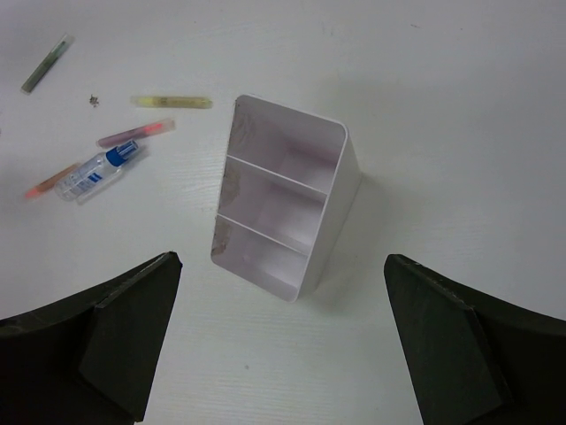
> I'd like the distance from the camera to the blue cap. Answer in inches.
17.4 in
> how much to nudge the hand left or right for the pale yellow pen seen at column 140, row 101
Answer in inches.
7.5 in to the left
> Ignoring left-right and up-down, how far ahead of the fingers along the approach axis is the pale yellow pen seen at column 140, row 101 (inches)?
13.2 in
